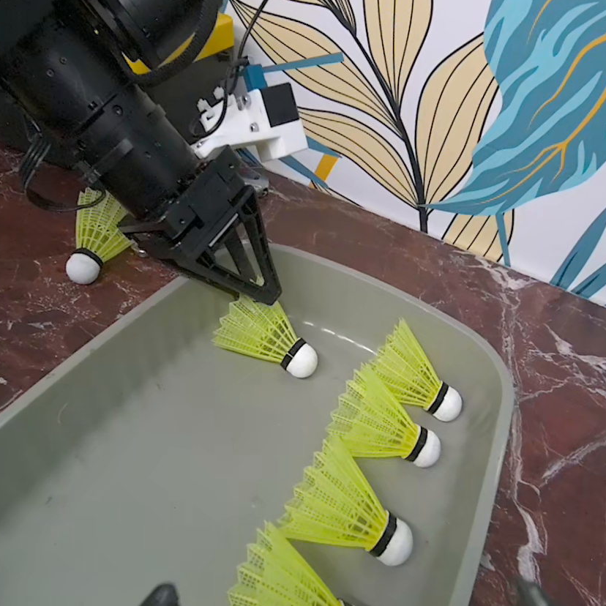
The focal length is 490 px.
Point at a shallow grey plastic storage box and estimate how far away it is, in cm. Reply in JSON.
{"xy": [118, 486], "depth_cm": 31.7}
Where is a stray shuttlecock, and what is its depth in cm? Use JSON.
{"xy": [255, 327], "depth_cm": 38.3}
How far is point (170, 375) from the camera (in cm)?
38.0
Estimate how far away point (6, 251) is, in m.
0.460
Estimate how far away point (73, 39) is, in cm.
26.4
